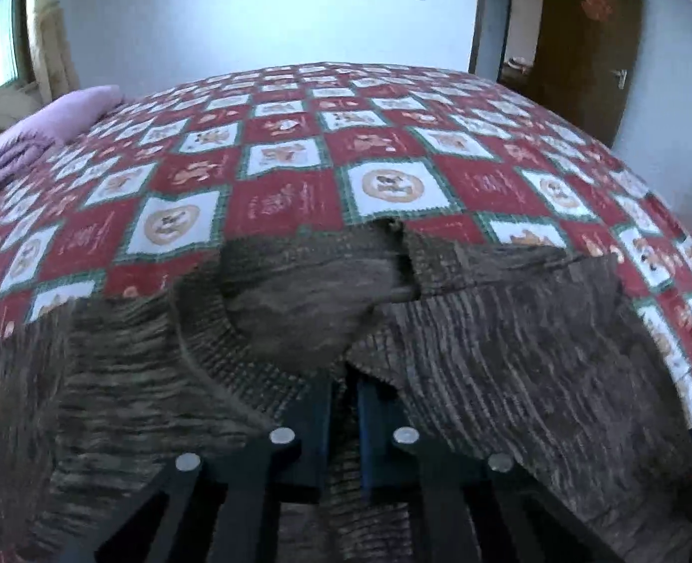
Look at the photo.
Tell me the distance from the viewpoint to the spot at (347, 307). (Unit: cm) 15.2 centimetres.
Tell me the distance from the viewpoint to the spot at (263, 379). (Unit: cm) 13.3 centimetres.
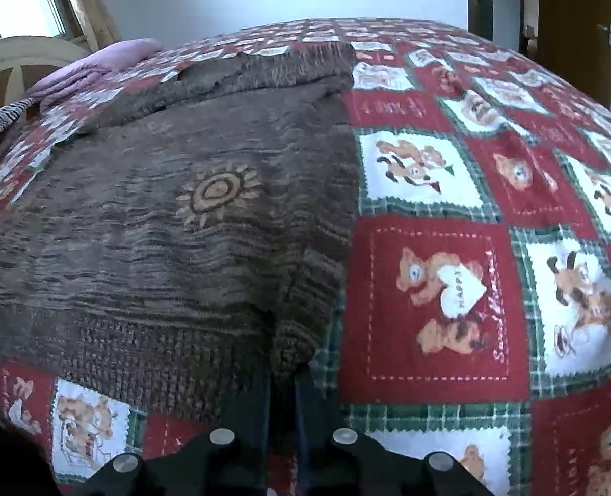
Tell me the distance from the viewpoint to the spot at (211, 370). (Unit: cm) 12.6 centimetres.
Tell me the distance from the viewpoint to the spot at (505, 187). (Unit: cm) 17.4 centimetres.
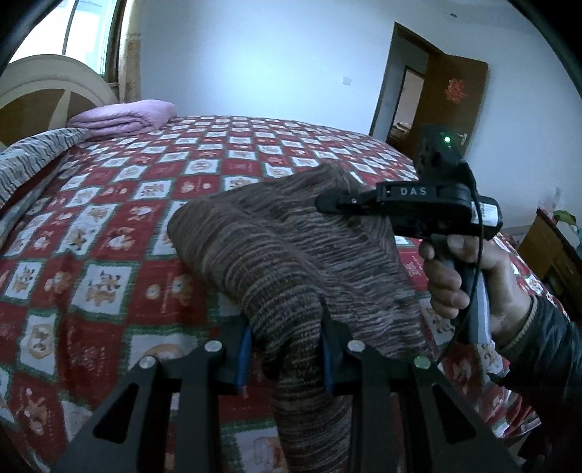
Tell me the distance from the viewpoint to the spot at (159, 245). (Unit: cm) 27.1 centimetres.
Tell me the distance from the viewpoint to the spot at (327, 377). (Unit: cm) 7.1 centimetres.
